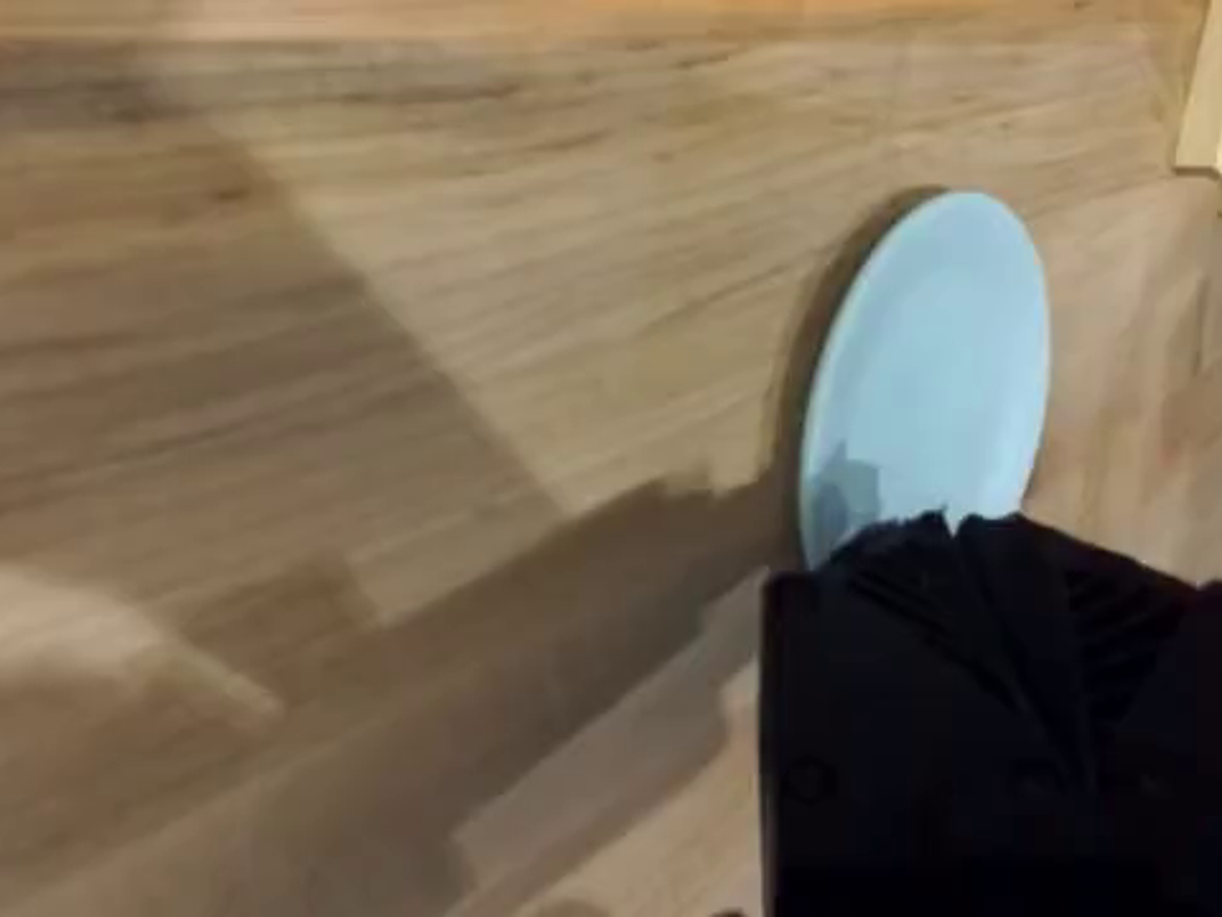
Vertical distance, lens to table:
121 millimeters
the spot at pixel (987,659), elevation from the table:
74 millimeters
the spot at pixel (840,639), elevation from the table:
58 millimeters
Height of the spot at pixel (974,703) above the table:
78 millimeters
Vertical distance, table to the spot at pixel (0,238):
0 millimeters
